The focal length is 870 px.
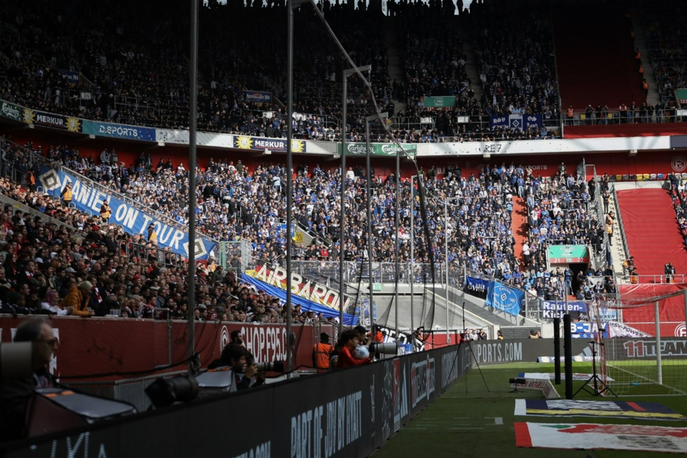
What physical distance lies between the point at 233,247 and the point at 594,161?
107 ft

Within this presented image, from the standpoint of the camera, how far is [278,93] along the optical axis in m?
15.3

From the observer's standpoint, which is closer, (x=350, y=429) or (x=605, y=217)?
(x=350, y=429)

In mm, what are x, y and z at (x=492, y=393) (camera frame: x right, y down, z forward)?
(3533, 3895, 20656)

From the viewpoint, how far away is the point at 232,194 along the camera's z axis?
35500 mm

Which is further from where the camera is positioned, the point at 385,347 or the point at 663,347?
the point at 663,347

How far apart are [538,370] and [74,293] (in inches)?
848

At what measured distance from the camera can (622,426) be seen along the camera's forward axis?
40.9 feet

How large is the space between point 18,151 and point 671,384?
1862 centimetres

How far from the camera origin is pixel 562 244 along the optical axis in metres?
46.8

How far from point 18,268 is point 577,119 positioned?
46.2 m

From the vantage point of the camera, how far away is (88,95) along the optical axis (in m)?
35.2

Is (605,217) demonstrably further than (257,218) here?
Yes

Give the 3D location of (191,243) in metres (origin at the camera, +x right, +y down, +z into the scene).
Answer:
(-1.53, 0.14, 8.79)

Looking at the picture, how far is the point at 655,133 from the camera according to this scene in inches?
2126

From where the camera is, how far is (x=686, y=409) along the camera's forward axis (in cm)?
1586

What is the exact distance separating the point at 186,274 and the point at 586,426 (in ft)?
34.9

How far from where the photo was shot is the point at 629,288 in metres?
41.8

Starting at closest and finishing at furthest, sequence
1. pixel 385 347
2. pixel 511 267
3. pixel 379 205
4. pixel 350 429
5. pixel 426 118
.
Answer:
pixel 350 429, pixel 385 347, pixel 379 205, pixel 511 267, pixel 426 118

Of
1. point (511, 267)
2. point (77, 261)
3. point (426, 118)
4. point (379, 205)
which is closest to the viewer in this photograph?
point (77, 261)

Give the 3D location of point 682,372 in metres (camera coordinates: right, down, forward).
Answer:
(10.92, 4.62, 28.12)

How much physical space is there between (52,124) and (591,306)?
22.1 metres

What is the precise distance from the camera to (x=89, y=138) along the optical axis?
38.7 m
